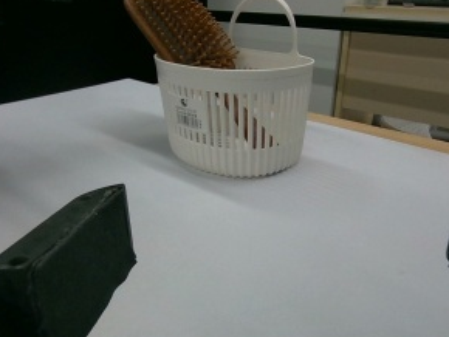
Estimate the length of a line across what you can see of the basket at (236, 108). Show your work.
Real size: about 13.8 cm
Edges: (164, 102), (311, 74)
Size in the image = sqrt((311 - 164)^2 + (102 - 74)^2) = 150 px
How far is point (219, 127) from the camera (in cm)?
29.0
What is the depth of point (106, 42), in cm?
101.9
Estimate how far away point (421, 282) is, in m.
0.205
